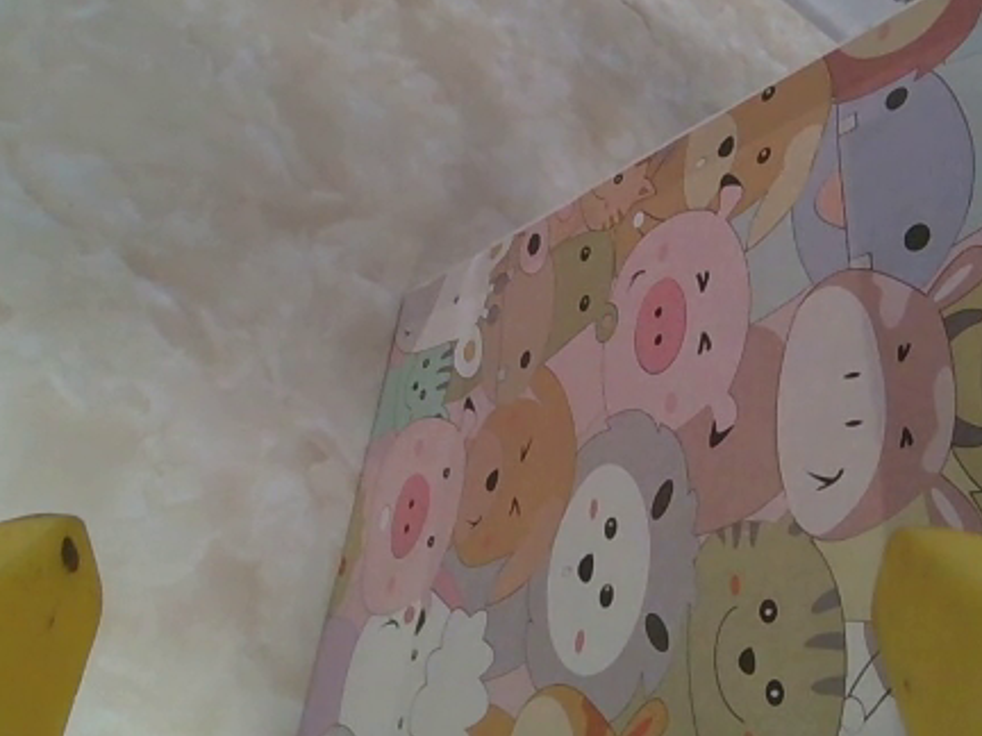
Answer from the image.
Operator: How far is the paper bag located at <746, 439> from where the fingertips are? (in millimetres) Number only.
Robot: 118
